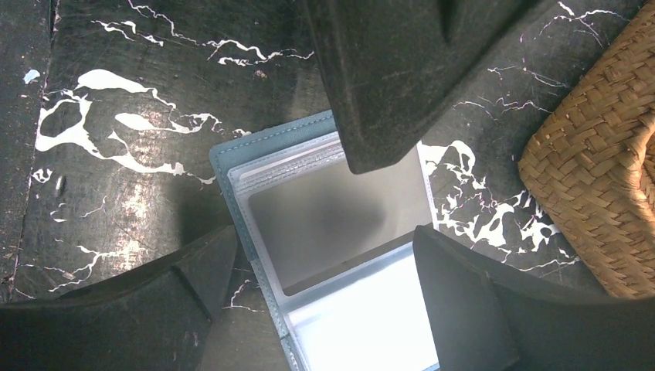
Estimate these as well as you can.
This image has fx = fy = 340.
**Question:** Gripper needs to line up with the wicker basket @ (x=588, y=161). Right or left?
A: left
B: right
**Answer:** B: right

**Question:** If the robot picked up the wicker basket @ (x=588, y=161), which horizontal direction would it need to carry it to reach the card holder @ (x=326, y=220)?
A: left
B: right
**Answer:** A: left

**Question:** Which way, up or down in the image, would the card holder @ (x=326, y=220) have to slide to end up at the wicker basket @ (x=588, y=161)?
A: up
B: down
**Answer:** A: up

